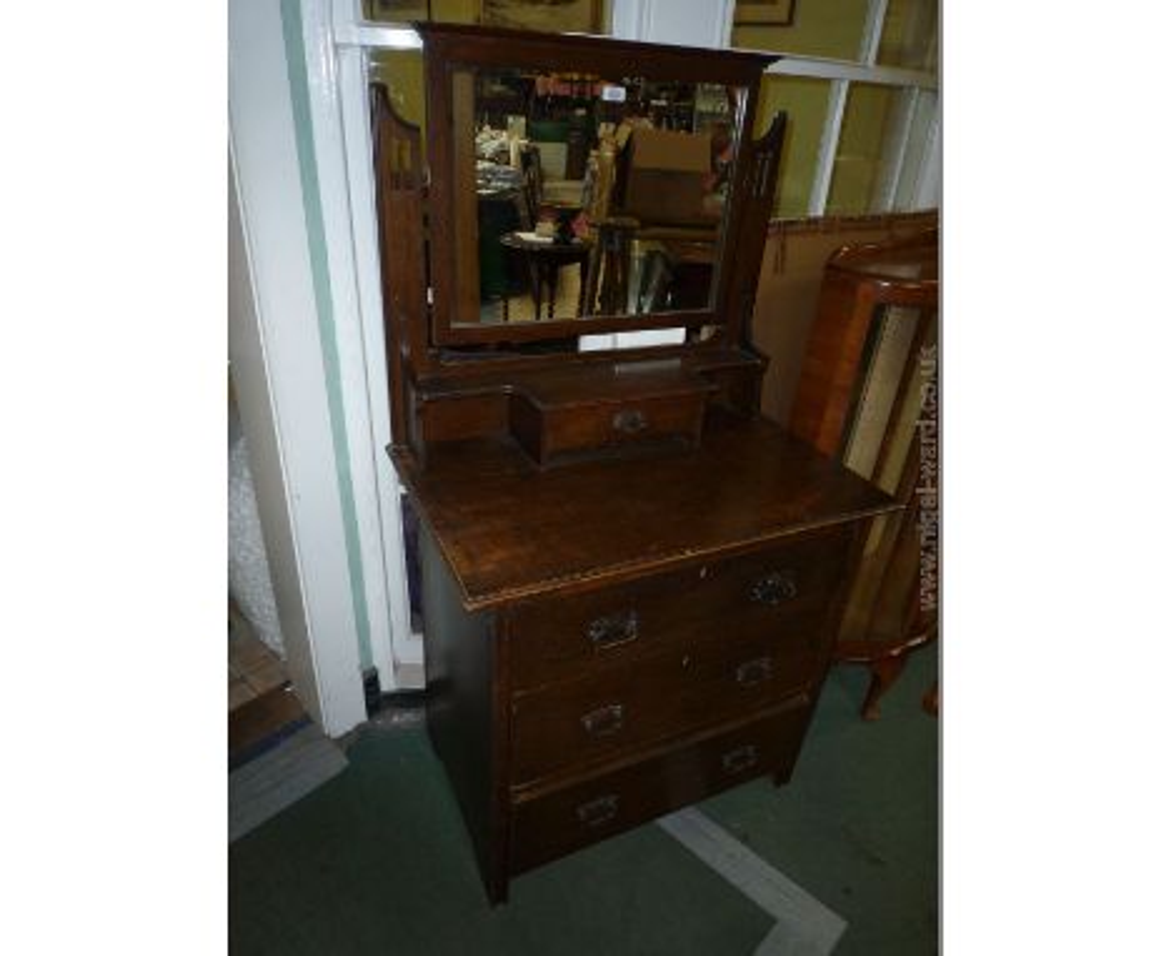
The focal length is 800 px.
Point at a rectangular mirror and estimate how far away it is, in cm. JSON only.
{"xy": [579, 183], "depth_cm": 159.7}
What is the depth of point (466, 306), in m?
1.574
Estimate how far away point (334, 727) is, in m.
2.155
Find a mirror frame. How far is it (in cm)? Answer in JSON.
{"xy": [569, 58], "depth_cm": 146.6}
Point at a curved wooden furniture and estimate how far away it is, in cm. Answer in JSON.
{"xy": [882, 436], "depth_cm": 207.3}
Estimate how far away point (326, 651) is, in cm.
204.4
